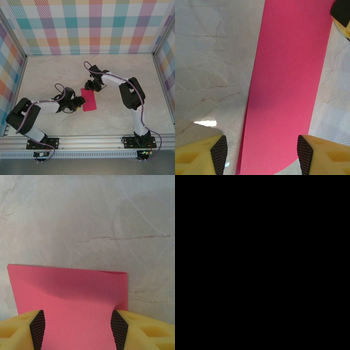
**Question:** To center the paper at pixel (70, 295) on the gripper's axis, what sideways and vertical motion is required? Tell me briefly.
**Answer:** Move the gripper 0.2 inches to the left and 0.3 inches up.

